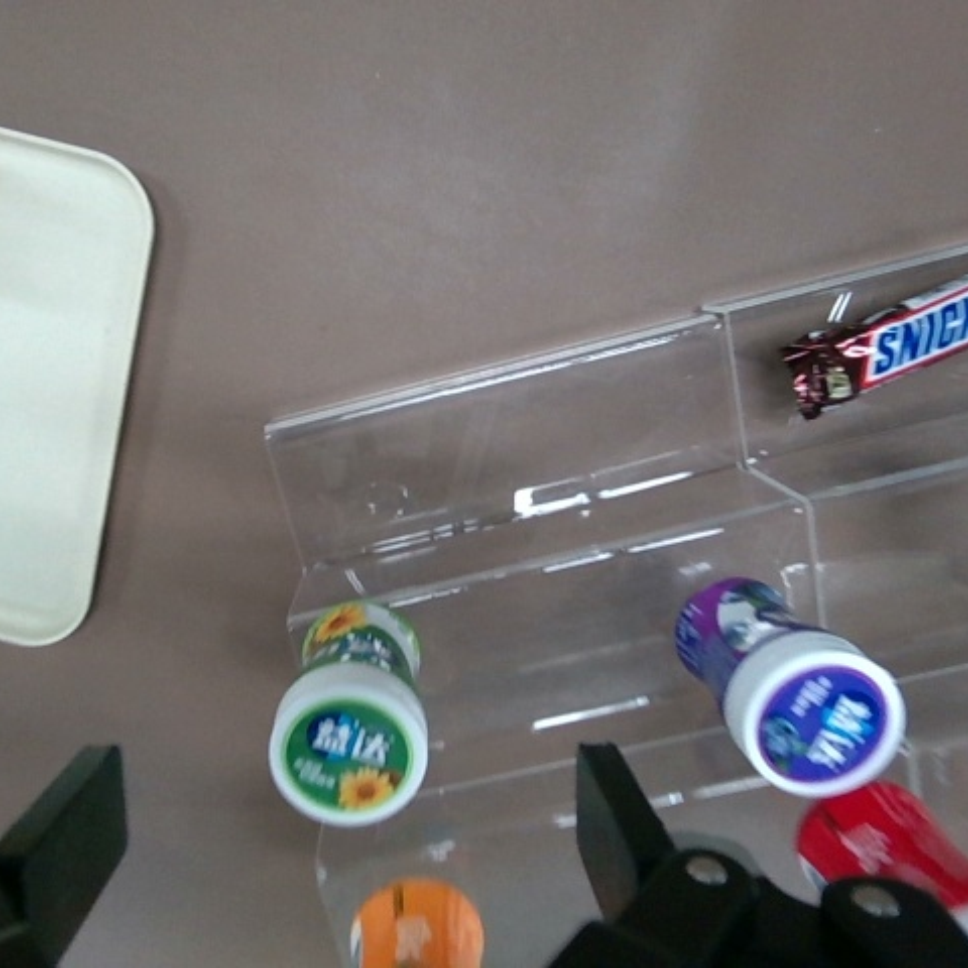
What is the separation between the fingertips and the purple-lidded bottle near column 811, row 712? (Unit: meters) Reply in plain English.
Measured at the fingertips, my distance to the purple-lidded bottle near column 811, row 712 is 0.183 m.
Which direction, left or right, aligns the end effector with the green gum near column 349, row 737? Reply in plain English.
To reach the green gum near column 349, row 737, the hand has to go left.
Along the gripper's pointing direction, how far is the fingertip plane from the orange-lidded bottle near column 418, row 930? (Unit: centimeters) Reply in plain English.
Along where the gripper points, the separation between its tips and the orange-lidded bottle near column 418, row 930 is 10.6 cm.
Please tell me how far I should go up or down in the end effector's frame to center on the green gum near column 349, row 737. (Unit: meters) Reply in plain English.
The TCP, moving up or down in the tool frame to center on the green gum near column 349, row 737, needs to go 0.046 m down.
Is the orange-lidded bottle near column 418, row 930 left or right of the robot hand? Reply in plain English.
Relative to the end effector, the orange-lidded bottle near column 418, row 930 falls on the right.
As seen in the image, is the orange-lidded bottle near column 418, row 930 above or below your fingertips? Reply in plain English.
In the image, the orange-lidded bottle near column 418, row 930 is below the fingertips.
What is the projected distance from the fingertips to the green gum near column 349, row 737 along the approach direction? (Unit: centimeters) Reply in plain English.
The fingertips would come level with the green gum near column 349, row 737 after a forward move of 10.5 cm.
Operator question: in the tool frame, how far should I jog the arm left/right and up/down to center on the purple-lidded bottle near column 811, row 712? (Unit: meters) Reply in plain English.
Aligning the claw with the purple-lidded bottle near column 811, row 712 in the tool frame takes 0.147 m to the right and 0.037 m down.
